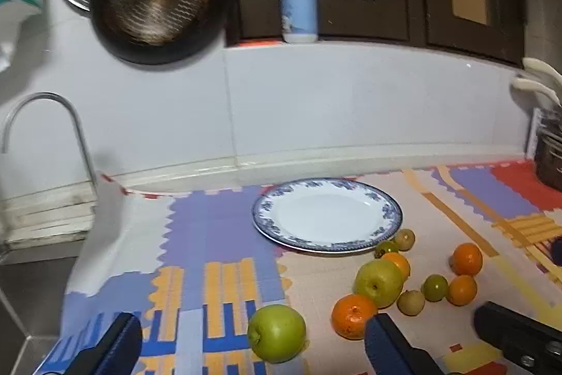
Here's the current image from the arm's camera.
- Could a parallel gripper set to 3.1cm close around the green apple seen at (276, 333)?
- No.
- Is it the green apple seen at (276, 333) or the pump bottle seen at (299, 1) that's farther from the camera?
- That's the pump bottle.
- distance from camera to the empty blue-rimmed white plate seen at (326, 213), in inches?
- It's roughly 18.1in from the lens.
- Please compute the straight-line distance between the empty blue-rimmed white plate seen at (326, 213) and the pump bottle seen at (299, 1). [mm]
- That's roughly 346mm.
